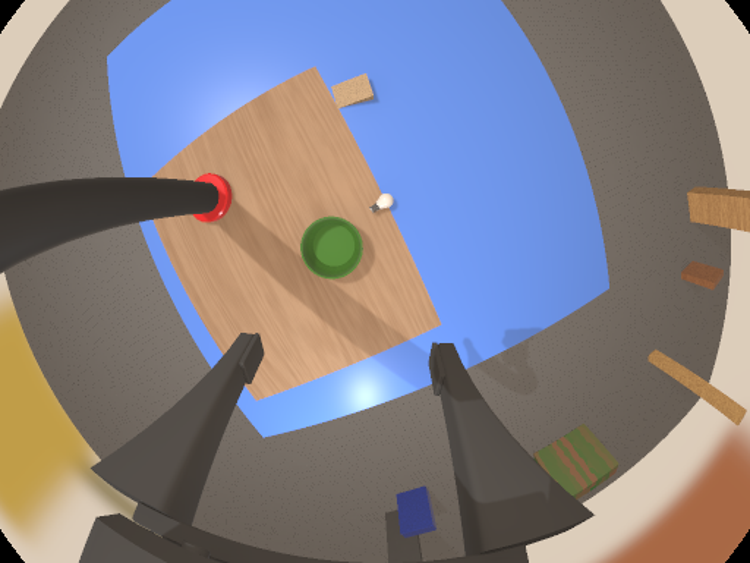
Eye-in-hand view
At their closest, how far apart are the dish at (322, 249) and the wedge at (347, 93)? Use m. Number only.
0.193
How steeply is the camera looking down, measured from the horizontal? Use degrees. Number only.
76
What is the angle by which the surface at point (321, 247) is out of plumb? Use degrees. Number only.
88
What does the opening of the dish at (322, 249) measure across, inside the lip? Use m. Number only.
0.094
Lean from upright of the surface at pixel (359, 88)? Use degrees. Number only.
74
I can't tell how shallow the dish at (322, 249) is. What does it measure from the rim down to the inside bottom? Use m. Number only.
0.035
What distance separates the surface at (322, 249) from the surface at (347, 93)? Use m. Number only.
0.279
